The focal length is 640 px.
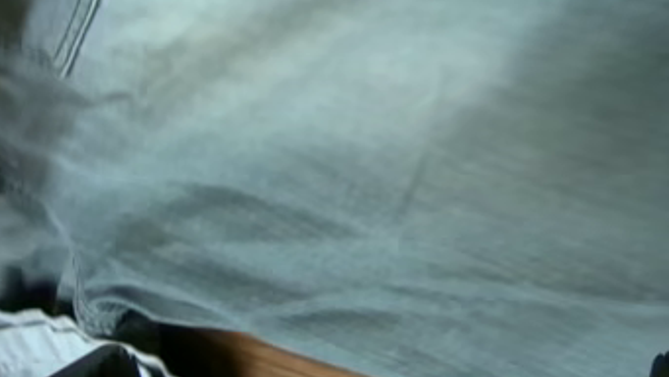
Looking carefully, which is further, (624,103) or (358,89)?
(358,89)

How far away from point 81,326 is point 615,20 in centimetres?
32.1

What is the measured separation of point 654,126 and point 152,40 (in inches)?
8.17

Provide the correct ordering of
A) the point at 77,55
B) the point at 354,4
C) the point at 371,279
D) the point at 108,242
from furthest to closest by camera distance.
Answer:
the point at 108,242 → the point at 77,55 → the point at 371,279 → the point at 354,4

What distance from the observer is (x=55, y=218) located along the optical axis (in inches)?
14.62

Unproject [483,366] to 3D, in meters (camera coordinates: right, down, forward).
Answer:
(0.059, 0.069, 0.249)

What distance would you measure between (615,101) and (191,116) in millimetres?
180

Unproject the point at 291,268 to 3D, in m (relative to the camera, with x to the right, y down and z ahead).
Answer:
(-0.018, 0.035, 0.287)

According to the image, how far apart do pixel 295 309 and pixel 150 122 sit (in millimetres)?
109

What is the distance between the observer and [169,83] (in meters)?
0.287

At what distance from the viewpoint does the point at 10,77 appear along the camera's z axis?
0.349 m

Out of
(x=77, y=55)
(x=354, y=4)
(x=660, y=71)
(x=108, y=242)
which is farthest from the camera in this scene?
(x=108, y=242)

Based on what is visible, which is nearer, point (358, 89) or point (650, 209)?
point (650, 209)

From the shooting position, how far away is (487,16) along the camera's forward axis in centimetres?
19.9

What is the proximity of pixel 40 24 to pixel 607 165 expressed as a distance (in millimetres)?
273

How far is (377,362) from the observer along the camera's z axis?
0.915 feet

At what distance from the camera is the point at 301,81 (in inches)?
9.74

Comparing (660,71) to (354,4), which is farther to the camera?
(354,4)

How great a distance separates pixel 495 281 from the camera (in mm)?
232

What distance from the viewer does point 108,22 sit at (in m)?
0.294

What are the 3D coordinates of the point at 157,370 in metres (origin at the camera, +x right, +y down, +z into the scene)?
(-0.084, 0.087, 0.321)

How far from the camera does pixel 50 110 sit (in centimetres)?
34.1

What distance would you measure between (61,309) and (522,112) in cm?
30.8
